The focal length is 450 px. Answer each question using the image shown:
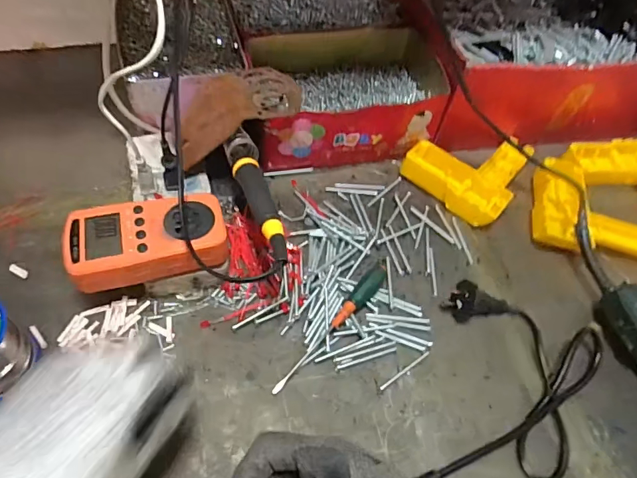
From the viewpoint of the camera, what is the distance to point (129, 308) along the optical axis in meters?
0.384

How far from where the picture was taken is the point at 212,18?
0.580 m

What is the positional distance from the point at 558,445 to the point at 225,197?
1.201 ft

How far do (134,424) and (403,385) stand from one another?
0.228 m

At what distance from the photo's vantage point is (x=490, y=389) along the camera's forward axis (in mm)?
386

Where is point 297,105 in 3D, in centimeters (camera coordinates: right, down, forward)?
(-2.2, -13.0, 44.8)

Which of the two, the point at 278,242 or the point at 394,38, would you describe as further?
the point at 394,38

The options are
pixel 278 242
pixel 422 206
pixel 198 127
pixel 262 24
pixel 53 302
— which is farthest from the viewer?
pixel 262 24

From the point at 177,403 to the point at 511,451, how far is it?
260 millimetres

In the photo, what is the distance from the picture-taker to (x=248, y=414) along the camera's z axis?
34.7cm

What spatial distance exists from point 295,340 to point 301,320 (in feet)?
0.063

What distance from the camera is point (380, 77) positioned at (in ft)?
1.933

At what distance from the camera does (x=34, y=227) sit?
437 millimetres

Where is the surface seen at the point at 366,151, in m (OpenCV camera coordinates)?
(0.052, -0.097, 0.514)

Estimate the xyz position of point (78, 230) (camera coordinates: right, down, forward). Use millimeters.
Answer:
(-197, -7, 356)

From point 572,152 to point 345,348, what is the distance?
375 mm

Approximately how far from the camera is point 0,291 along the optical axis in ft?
1.242

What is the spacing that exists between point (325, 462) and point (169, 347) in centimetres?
18.1

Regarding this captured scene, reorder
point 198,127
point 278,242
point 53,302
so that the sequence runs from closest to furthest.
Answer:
point 278,242 < point 53,302 < point 198,127

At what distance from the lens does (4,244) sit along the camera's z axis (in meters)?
0.417

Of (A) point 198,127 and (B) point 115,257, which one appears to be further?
(A) point 198,127

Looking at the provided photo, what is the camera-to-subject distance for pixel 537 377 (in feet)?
1.299

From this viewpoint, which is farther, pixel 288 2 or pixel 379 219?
pixel 288 2
